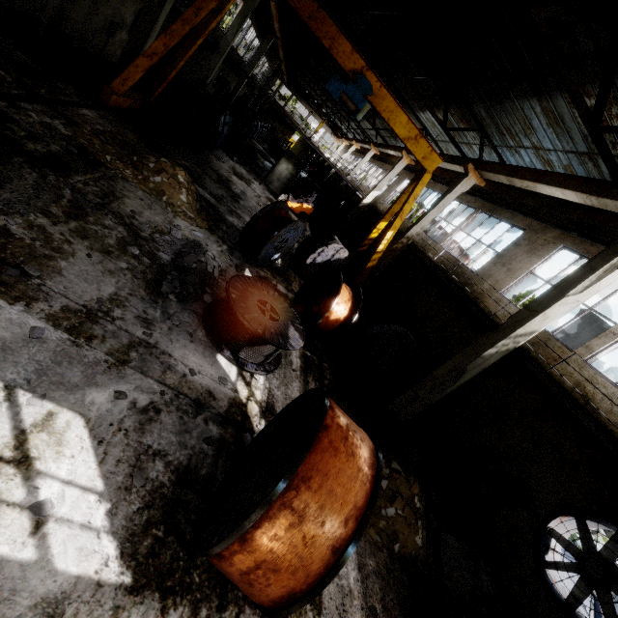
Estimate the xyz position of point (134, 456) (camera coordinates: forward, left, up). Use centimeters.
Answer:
(365, 206, -174)

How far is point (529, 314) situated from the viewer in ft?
23.9

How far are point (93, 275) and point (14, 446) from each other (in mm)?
2904

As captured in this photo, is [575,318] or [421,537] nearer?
[421,537]

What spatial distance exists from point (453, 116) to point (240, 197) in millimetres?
11424

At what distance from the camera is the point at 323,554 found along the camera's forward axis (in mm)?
2646

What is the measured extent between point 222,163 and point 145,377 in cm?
1510

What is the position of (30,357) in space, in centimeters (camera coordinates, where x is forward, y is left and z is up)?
(358, 323, -57)

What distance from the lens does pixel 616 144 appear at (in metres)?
8.62

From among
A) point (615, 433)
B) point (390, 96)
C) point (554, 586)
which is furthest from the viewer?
point (390, 96)

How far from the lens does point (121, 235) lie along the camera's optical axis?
20.7ft

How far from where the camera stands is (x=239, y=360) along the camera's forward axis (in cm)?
614

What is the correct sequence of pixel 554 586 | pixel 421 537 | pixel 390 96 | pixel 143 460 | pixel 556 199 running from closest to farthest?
pixel 143 460
pixel 421 537
pixel 554 586
pixel 390 96
pixel 556 199

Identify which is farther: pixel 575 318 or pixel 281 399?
pixel 575 318

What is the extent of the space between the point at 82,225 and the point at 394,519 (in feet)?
26.2

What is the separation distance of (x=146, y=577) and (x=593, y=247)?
14099 mm

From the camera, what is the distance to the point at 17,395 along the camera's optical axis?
3.25 m

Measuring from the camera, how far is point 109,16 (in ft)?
42.6

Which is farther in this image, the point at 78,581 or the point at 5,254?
the point at 5,254

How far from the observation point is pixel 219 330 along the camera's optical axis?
20.4 feet

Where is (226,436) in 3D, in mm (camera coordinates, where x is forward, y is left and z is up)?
(4746, 1268, -1965)

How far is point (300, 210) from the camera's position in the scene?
20.7m

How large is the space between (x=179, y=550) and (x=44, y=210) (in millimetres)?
5680
